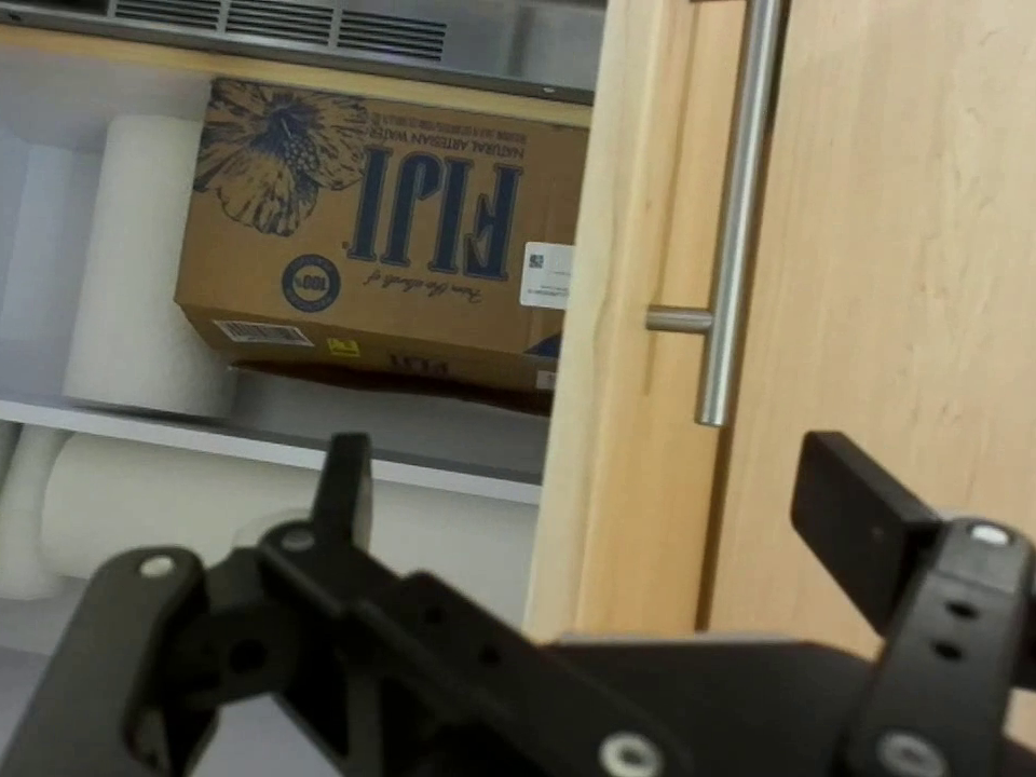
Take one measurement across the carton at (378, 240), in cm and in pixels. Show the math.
Real span ≈ 26.2 cm
Edge pixels: (358, 385), (398, 104)
Span in the image = √((398 − 358)² + (385 − 104)²) = 284 px
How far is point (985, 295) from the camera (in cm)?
58.0
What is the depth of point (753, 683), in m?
0.090
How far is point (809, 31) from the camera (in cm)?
59.7
